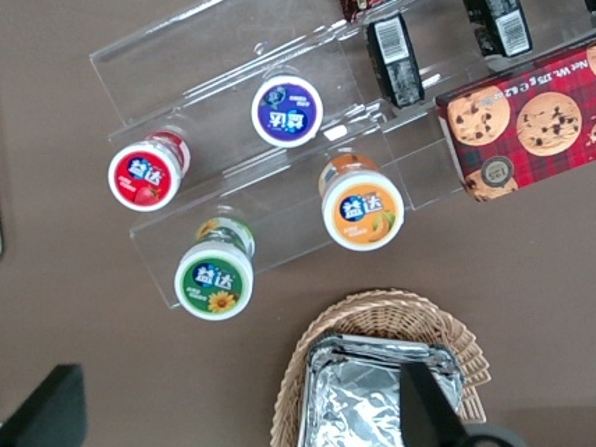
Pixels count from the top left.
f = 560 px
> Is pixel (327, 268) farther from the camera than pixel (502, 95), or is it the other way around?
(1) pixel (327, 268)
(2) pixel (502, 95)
1
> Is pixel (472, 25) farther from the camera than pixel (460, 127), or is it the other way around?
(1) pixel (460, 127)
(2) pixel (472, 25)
2
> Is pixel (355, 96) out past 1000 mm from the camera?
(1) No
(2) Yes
1
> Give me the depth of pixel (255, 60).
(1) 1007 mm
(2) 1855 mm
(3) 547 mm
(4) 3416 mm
3
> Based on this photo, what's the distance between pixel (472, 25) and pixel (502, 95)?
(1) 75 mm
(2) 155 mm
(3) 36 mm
2
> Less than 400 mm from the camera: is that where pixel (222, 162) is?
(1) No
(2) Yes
1
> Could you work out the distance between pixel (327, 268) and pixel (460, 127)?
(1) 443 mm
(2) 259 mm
2
